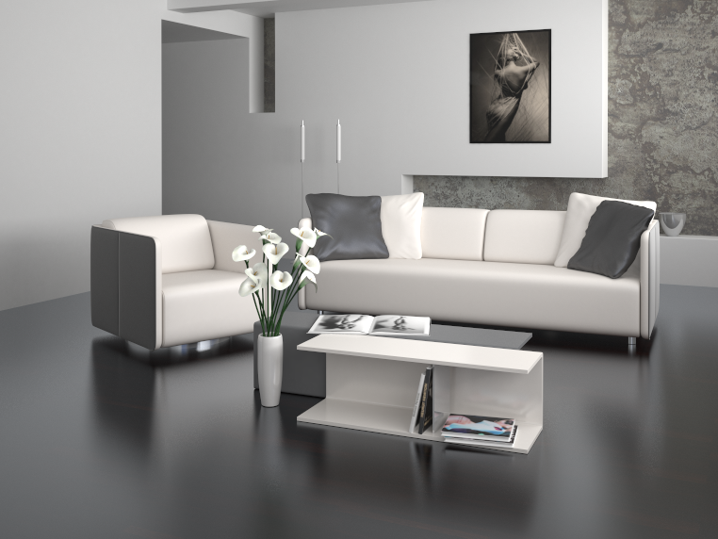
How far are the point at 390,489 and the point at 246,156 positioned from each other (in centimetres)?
609

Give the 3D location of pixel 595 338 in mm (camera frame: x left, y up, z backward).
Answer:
(-1411, -405, -5028)

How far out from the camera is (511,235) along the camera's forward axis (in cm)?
558

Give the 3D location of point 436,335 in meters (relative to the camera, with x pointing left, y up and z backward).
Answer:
(-0.34, -0.29, -3.72)

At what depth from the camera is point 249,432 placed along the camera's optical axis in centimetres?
345

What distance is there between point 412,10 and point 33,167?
3.66m

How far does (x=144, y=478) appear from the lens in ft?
9.89

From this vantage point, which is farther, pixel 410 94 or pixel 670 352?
pixel 410 94

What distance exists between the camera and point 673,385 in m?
4.07

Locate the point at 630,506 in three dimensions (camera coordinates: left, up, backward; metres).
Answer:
(-0.87, -0.75, -2.77)

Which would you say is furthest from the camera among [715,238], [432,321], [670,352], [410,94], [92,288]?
[410,94]

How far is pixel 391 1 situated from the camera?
7.51 m

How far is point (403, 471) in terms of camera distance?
3059 millimetres

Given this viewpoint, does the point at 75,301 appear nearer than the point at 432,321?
No

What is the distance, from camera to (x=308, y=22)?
8.03m

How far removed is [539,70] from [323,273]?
3.00m

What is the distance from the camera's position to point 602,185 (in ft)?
24.0

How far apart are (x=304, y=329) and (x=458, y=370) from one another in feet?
2.47

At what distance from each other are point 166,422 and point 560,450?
1596 millimetres

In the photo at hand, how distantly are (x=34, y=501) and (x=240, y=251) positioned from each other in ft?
4.01

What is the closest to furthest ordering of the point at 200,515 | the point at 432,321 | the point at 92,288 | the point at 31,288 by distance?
1. the point at 200,515
2. the point at 92,288
3. the point at 432,321
4. the point at 31,288

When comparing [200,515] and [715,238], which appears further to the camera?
[715,238]

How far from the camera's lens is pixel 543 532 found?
260 centimetres
